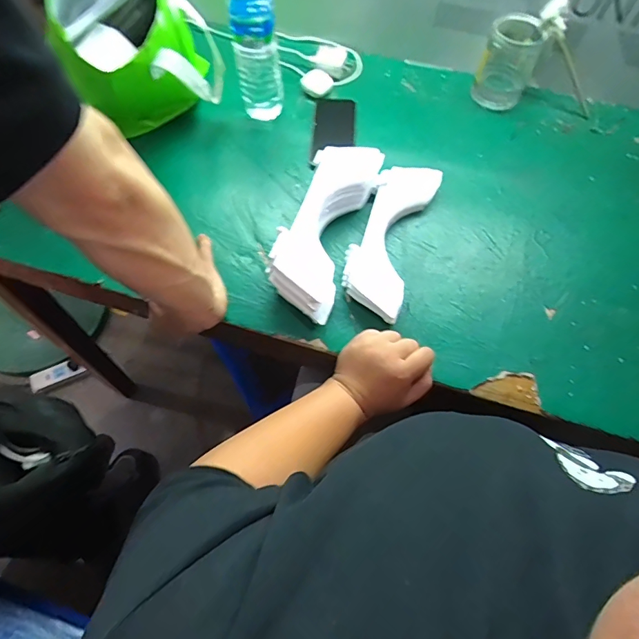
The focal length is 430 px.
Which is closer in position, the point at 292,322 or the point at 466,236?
the point at 292,322

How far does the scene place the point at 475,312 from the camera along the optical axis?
0.557m

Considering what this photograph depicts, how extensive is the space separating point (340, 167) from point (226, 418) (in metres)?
0.866

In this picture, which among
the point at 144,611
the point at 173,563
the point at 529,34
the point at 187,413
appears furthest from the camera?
the point at 187,413

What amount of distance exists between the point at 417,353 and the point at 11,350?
1.323 meters

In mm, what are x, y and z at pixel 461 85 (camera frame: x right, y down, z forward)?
(246, -406, 740)

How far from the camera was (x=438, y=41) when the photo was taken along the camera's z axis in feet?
2.480

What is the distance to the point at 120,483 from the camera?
1060mm

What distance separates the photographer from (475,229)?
2.015 ft

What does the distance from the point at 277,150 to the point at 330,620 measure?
648 mm

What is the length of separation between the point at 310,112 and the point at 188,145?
20.9 centimetres

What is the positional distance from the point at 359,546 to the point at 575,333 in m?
0.480

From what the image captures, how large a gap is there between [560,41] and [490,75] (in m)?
0.106

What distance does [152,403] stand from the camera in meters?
1.257

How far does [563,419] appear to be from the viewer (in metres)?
0.497

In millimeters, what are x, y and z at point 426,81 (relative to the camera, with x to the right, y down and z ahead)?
(185, -413, 742)

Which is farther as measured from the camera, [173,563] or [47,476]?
[47,476]

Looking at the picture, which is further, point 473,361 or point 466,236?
point 466,236

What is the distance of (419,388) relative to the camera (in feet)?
1.622

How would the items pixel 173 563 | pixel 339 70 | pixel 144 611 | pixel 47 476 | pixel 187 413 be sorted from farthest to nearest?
pixel 187 413
pixel 339 70
pixel 47 476
pixel 173 563
pixel 144 611

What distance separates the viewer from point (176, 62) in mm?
554

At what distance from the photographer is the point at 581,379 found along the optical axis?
20.45 inches

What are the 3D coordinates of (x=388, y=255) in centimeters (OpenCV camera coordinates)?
(9.2, -8.6, 57.2)
